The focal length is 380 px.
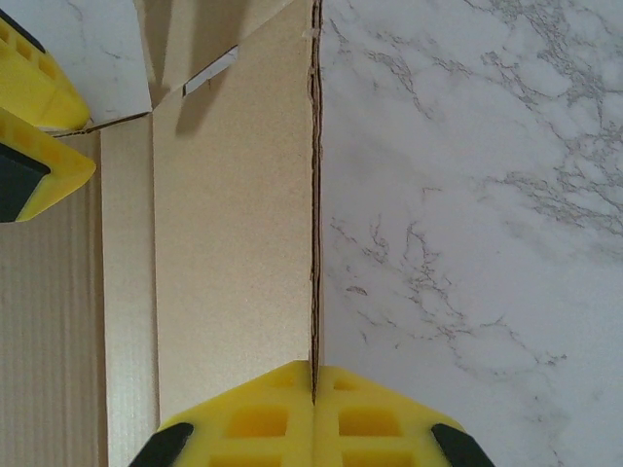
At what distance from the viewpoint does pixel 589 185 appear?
0.906 feet

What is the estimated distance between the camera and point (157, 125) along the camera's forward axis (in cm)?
23.1

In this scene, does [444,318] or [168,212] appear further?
[444,318]

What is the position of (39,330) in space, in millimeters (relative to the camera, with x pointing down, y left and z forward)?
(62, 179, 250)

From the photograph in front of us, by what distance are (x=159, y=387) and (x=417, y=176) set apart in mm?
223

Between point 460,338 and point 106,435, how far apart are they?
25.1 centimetres

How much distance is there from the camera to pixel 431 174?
10.79 inches

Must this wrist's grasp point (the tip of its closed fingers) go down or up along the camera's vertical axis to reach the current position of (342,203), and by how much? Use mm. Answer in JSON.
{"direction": "up", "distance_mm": 59}

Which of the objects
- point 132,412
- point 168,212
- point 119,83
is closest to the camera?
point 168,212

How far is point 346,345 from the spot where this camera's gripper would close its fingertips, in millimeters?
184

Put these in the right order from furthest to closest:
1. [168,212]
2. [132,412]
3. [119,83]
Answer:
1. [119,83]
2. [132,412]
3. [168,212]

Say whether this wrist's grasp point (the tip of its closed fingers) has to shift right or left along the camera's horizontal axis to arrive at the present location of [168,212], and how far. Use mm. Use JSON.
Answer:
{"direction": "left", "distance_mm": 84}

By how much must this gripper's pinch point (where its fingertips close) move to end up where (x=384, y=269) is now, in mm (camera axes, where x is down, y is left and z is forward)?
(-12, -52, 179)

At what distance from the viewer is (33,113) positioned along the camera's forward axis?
0.197 metres

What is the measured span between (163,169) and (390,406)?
201 mm

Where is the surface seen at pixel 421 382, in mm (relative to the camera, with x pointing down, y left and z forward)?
(104, -79, 271)

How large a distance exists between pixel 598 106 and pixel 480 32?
10.2 centimetres

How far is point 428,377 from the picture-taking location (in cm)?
27.2

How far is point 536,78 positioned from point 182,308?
28.9 centimetres

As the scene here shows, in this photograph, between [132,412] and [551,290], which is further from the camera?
[551,290]

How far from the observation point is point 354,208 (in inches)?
10.72

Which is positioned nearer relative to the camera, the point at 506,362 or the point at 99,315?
the point at 99,315

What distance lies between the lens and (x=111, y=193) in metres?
0.253

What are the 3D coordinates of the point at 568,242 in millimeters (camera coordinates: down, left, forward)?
(4, -187, 275)

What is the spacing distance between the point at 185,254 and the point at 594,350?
11.43 inches

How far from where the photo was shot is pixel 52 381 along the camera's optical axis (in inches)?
9.89

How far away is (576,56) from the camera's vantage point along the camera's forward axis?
10.92 inches
